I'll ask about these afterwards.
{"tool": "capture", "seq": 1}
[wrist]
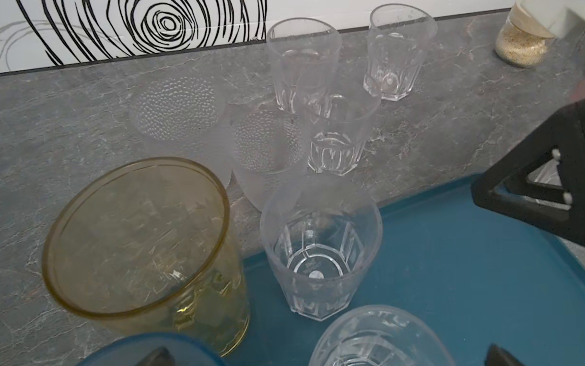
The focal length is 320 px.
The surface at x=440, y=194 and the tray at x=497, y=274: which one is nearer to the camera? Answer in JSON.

{"estimate": "tray at x=497, y=274"}

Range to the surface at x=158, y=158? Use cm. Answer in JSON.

{"estimate_cm": 19.2}

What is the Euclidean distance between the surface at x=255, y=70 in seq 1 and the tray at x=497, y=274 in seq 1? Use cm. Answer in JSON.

{"estimate_cm": 38.3}

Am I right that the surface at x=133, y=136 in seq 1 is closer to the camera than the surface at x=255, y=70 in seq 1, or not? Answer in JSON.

{"estimate": true}

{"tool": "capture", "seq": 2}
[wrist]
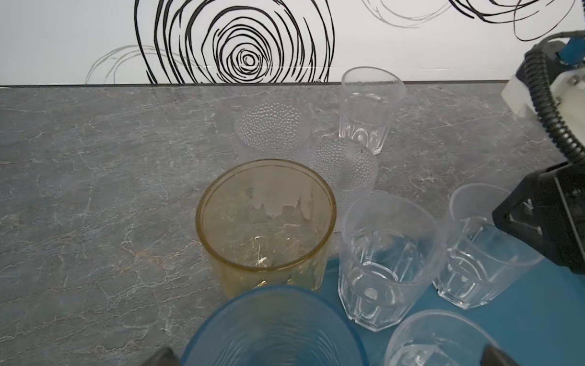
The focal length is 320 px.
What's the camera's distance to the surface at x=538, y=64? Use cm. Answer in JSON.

{"estimate_cm": 16.8}

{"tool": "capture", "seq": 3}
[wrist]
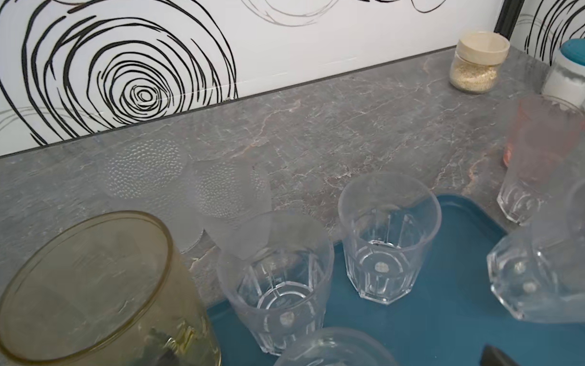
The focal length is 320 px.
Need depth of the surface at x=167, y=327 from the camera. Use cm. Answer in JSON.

{"estimate_cm": 18.5}

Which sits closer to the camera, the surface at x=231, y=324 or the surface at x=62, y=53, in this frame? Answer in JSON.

{"estimate": "surface at x=231, y=324"}

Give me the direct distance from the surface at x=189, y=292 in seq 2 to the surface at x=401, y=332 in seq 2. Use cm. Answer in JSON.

{"estimate_cm": 20.1}

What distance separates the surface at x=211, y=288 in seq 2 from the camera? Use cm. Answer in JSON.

{"estimate_cm": 31.9}

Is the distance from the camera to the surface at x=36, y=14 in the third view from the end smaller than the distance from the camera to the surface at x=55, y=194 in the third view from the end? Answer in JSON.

{"estimate": false}

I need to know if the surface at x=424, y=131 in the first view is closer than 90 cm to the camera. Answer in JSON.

{"estimate": true}

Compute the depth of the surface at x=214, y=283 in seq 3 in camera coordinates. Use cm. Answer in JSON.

{"estimate_cm": 33.8}

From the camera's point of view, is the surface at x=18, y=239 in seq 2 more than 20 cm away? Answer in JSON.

{"estimate": true}

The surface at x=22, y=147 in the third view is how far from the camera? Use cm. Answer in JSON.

{"estimate_cm": 53.9}

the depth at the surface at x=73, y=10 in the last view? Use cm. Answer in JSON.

{"estimate_cm": 46.5}

